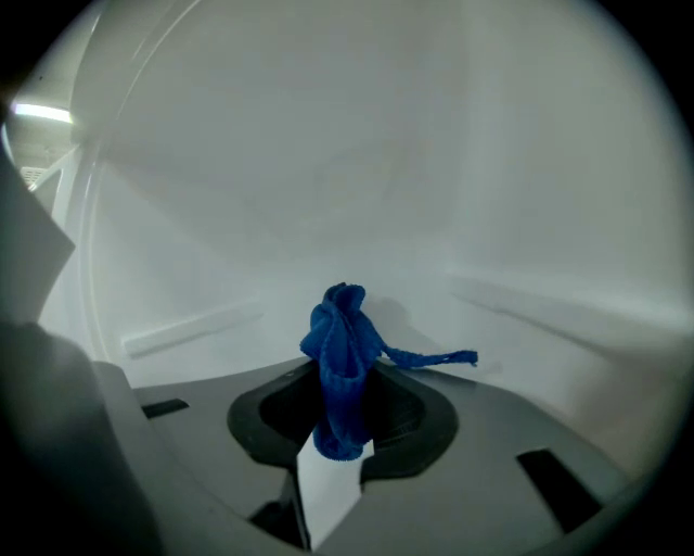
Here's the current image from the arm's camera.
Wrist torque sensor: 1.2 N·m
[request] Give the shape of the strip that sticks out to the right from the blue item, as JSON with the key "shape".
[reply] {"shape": "long and thin"}
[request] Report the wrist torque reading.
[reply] 1.2 N·m
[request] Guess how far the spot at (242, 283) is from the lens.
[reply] Roughly 15.9cm.
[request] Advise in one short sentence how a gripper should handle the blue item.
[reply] Pinch its bunched fabric gently and keep the loose strip from snagging.
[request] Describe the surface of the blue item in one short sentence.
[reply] It is creased into soft folds, with fuzzy or ribbed-looking edges.
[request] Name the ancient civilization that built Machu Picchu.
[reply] The Inca
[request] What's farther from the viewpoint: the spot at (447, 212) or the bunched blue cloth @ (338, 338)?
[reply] The spot at (447, 212).
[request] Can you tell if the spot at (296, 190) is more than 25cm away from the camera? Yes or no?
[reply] No.
